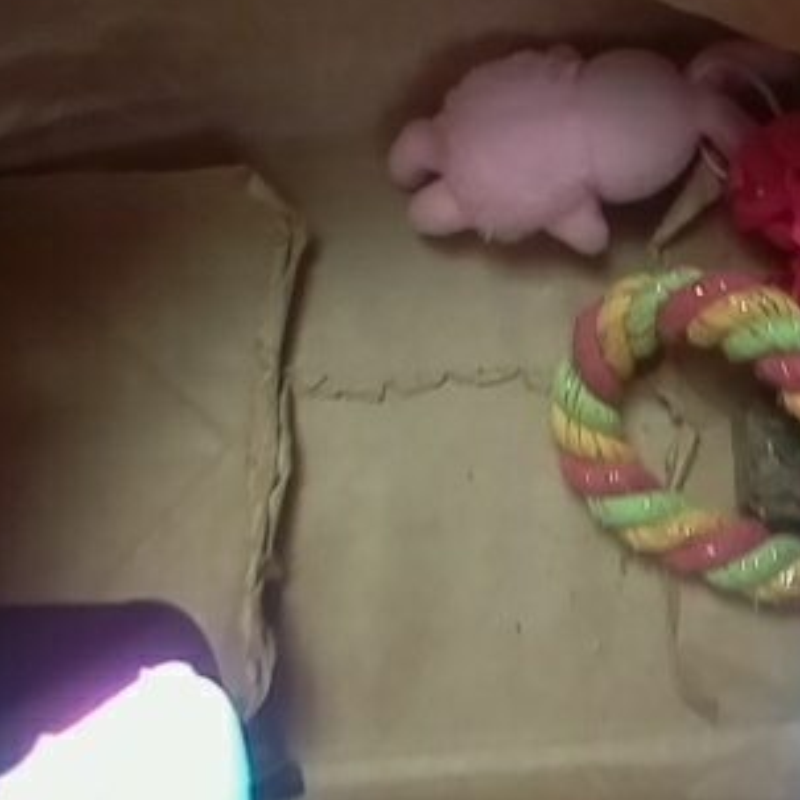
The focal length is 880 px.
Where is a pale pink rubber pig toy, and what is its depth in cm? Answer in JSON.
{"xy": [553, 146], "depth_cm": 21.3}
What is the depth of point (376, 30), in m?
0.217
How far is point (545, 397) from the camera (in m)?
0.241
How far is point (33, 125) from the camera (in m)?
0.222
